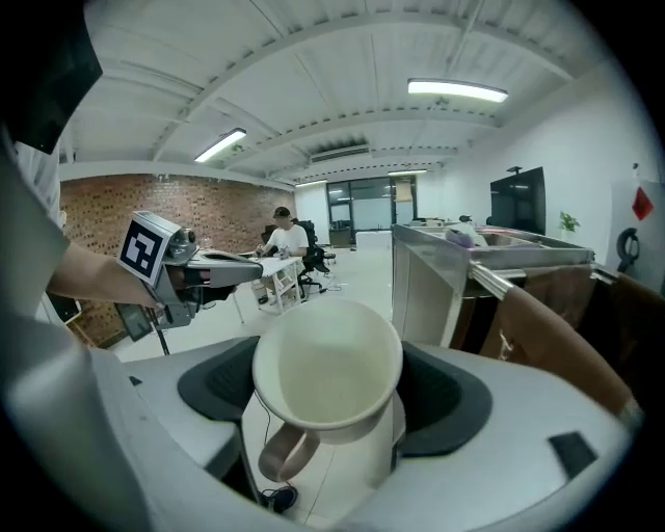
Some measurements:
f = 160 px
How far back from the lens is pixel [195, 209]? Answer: It's 2.49 m away.
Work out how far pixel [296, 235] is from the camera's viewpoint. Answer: It's about 2.05 m away.
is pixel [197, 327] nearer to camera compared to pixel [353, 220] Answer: Yes.
